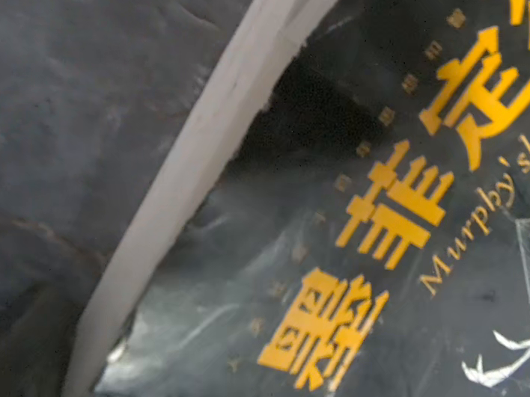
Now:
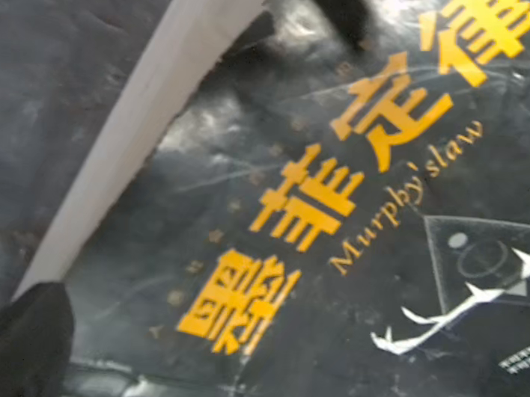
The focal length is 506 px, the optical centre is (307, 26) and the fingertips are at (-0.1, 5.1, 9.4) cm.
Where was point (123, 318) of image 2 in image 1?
[200, 351]
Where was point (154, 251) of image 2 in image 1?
[234, 272]
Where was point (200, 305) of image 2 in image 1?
[283, 334]
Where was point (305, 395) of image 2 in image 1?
out of view
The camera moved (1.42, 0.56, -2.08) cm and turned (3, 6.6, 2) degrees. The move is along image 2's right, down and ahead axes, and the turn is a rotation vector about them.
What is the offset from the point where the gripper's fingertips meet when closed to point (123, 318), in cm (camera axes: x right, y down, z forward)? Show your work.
In image 1: (200, 351)
Lens distortion: small
With the camera's turn undone = (200, 351) rotated by (-3, -6.6, -2) degrees = (145, 406)
Shift in y = 406 - 318 = 88 px
Pixels from centre = 406 - 26 = 380 px
Depth = (focal length · move down - pixels from centre · move ahead) / shift = (506 · 0.56 - 380 · (-2.08)) / 88 = (283.36 - (-790.4)) / 88 = 1073.76 / 88 = 12.2 cm
Right of the camera ≈ -4.5 cm
Down from the camera ≈ 6.6 cm
Offset = (right, down, depth) - fingertips = (-4.5, 6.6, 12.2) - (-0.1, 5.1, 9.4) = (-4.4, 1.5, 2.8) cm
Between the fingers? no
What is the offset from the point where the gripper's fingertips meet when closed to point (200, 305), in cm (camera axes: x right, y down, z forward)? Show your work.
In image 1: (283, 334)
Lens distortion: small
With the camera's turn undone = (283, 334) rotated by (-3, -6.6, -2) degrees = (234, 377)
Shift in y = 377 - 305 = 72 px
Pixels from centre = 377 - 26 = 351 px
Depth = (focal length · move down - pixels from centre · move ahead) / shift = (506 · 0.56 - 351 · (-2.08)) / 72 = (283.36 - (-730.08)) / 72 = 1013.44 / 72 = 14.1 cm
Right of the camera ≈ -3.0 cm
Down from the camera ≈ 7.4 cm
Offset = (right, down, depth) - fingertips = (-3.0, 7.4, 14.1) - (-0.1, 5.1, 9.4) = (-2.9, 2.3, 4.7) cm
Between the fingers? no
